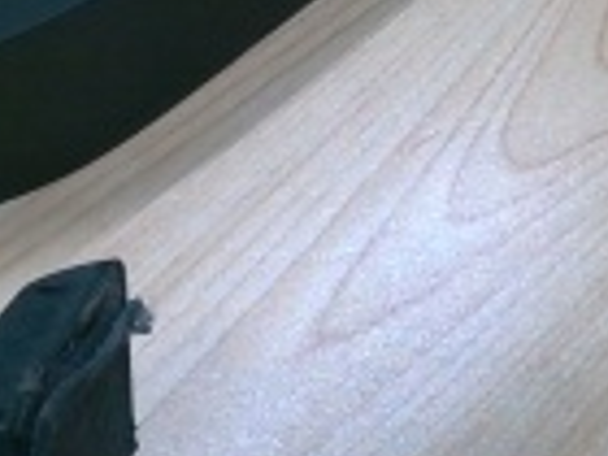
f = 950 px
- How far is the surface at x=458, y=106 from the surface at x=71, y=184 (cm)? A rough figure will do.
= 7
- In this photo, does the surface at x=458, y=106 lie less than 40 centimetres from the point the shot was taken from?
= yes
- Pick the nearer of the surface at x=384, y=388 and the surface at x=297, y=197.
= surface at x=384, y=388
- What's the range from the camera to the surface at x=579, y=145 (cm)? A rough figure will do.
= 16
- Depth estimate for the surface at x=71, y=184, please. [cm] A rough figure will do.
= 16
